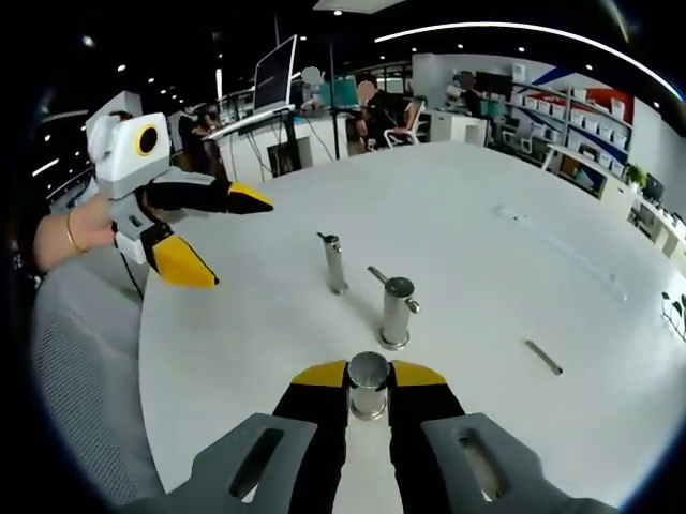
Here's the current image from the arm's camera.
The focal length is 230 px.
Between the surface at (455,114) and the surface at (378,378), the one lying at greater depth is the surface at (455,114).
Relative to the camera, the surface at (330,335) sits at a depth of 188 millimetres.
Looking through the camera, the surface at (233,390) is about 146 millimetres away.
From the surface at (455,114) to the surface at (233,390) it is 3928 millimetres.
